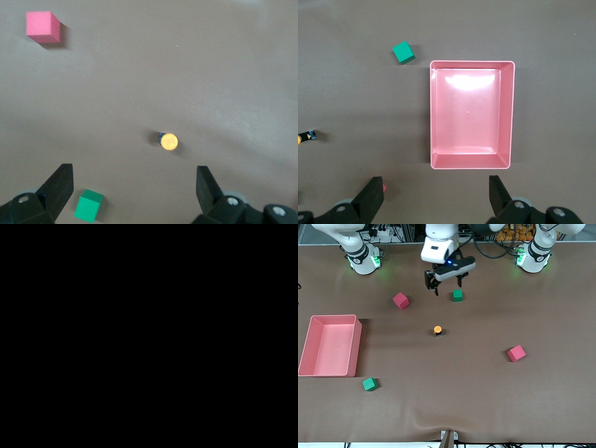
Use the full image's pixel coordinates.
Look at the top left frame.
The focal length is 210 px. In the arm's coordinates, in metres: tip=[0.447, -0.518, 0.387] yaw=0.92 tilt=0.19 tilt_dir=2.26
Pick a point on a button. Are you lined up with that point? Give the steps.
Button: at (168, 141)
Going straight down, the gripper lands at: (138, 135)
Offset right in the image ≈ 0.068 m
Offset up in the image ≈ -0.006 m
Image right, in the arm's axes = (cos(yaw), sin(yaw)) = (cos(0.92), sin(0.92)) = (0.606, 0.796)
Image up, in the arm's axes = (-sin(yaw), cos(yaw)) = (-0.796, 0.606)
Move = offset right * image right + offset up * image up = 0.068 * (0.606, 0.796) + (-0.006) * (-0.796, 0.606) = (0.046, 0.050) m
Goal = tip + move = (0.447, -0.518) + (0.046, 0.050) = (0.493, -0.468) m
Distance to move = sqrt(0.046^2 + 0.050^2) = 0.068 m
Lined up (within 0.02 m)? 0.068 >= 0.02, so no
